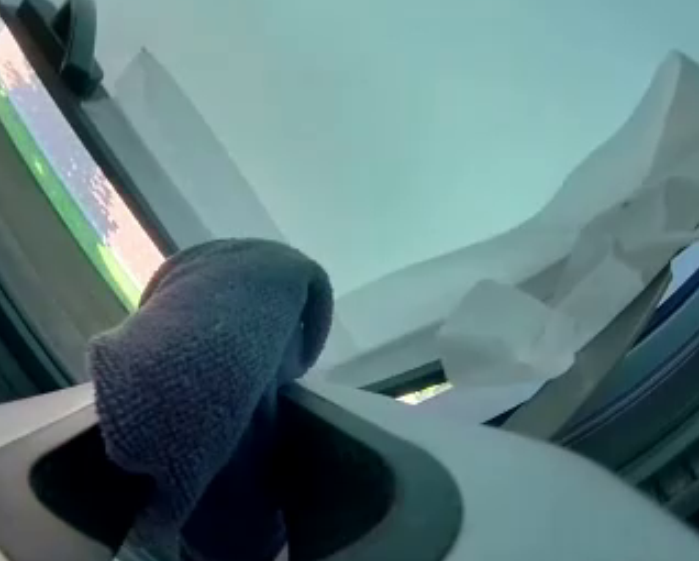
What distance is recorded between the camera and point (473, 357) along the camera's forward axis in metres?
0.208

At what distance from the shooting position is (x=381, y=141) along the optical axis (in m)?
0.227

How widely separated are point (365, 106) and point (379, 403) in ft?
0.651

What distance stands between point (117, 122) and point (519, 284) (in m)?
0.333

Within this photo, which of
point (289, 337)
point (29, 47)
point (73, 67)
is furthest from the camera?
point (29, 47)

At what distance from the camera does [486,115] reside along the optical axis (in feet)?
0.701

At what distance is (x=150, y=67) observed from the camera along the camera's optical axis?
20.0 cm

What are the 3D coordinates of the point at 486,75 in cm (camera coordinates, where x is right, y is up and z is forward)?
(9.9, 12.7, 20.2)

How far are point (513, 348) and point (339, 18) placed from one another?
0.753ft

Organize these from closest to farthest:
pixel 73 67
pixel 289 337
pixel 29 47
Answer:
pixel 289 337 → pixel 73 67 → pixel 29 47

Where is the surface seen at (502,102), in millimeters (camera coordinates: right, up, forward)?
(109, 111, 209)

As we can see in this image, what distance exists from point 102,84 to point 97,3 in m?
0.078

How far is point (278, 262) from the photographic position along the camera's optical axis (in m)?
0.086

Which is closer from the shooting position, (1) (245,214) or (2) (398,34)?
(2) (398,34)

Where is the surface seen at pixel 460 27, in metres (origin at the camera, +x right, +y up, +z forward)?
(0.085, 0.158, 0.189)

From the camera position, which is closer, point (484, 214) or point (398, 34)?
point (398, 34)

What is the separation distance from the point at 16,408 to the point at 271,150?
0.228m

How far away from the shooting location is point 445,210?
0.244 m

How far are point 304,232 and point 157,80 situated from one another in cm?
17.8

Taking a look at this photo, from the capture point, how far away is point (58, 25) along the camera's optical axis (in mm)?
143

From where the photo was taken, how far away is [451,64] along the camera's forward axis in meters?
0.201

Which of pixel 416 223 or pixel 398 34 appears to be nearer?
pixel 398 34

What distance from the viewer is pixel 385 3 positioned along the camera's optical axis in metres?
0.184
